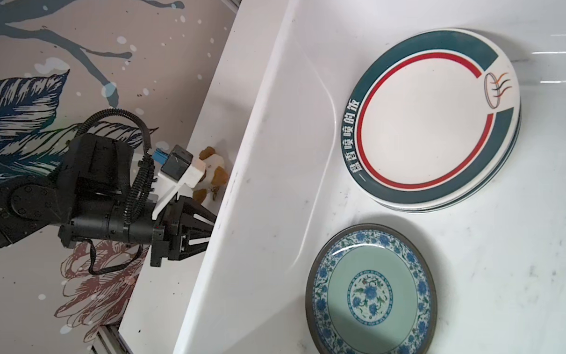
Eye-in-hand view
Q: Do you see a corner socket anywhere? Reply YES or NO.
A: NO
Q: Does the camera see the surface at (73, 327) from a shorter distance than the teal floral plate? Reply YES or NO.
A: NO
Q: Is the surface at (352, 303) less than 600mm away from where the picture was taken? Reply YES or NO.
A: YES
